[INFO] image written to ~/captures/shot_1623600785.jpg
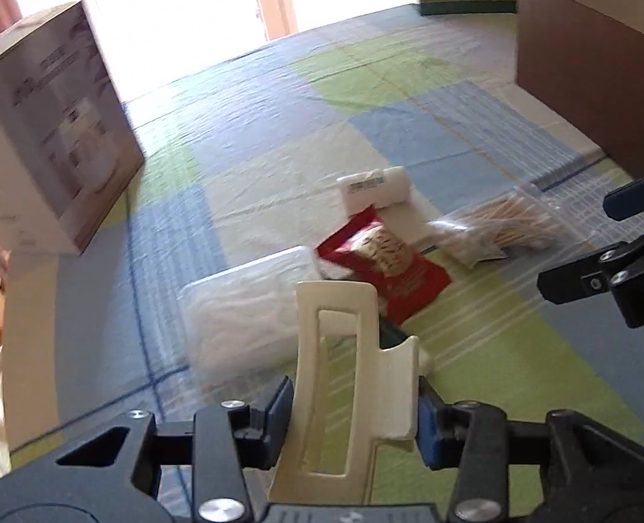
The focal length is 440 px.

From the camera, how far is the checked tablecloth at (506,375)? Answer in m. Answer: Close to 0.206 metres.
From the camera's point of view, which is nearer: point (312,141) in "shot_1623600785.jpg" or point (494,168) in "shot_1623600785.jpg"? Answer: Point (494,168) in "shot_1623600785.jpg" is closest.
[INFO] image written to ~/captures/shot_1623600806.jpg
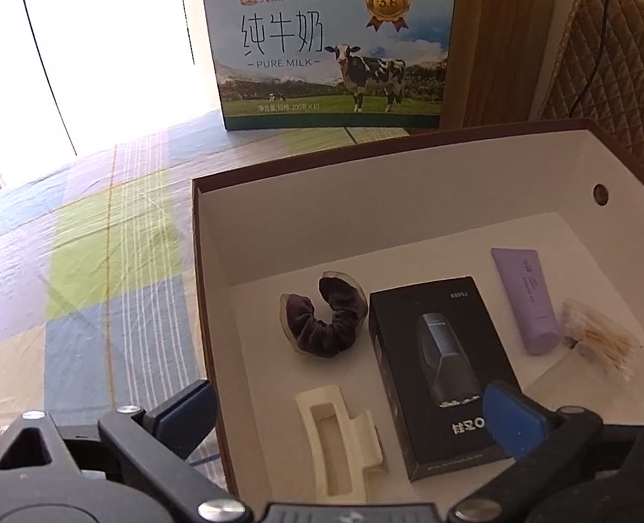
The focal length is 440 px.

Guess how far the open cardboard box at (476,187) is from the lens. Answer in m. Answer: Depth: 0.351 metres.
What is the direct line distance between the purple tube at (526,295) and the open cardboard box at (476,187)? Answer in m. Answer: The distance is about 0.100 metres.
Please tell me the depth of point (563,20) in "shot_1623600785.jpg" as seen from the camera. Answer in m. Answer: Point (563,20) in "shot_1623600785.jpg" sits about 0.286 metres away.
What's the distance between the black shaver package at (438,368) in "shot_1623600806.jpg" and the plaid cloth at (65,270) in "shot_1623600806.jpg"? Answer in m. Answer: The distance is about 0.364 metres.
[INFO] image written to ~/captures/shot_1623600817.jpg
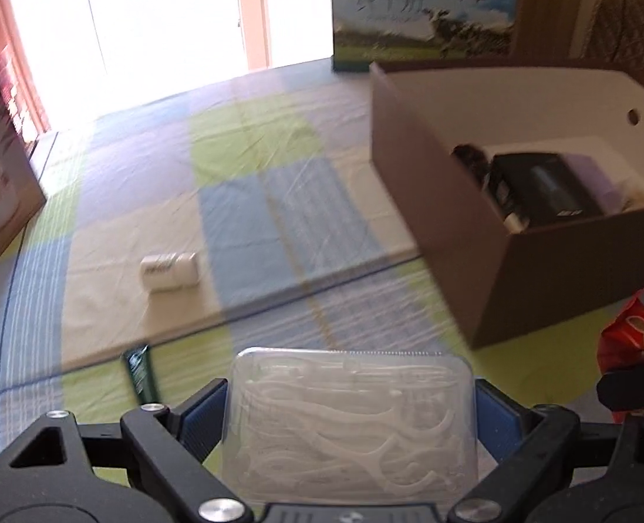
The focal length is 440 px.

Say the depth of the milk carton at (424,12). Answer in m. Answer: Close to 0.538 metres.
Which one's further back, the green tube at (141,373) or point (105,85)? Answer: Point (105,85) is deeper.
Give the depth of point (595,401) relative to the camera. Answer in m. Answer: It's about 0.258 metres away.
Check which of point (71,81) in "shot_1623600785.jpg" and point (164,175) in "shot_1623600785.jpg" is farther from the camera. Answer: That's point (164,175) in "shot_1623600785.jpg".
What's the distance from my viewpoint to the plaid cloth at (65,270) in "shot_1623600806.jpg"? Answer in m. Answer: I'd say 0.392 metres.
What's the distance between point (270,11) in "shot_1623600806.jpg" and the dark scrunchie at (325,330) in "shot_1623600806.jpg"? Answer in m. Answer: roughly 0.340 metres
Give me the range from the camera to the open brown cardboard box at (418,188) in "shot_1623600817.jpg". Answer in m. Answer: Somewhere near 0.331 metres.
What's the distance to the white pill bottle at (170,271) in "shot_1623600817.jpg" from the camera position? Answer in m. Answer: Its depth is about 0.335 metres.
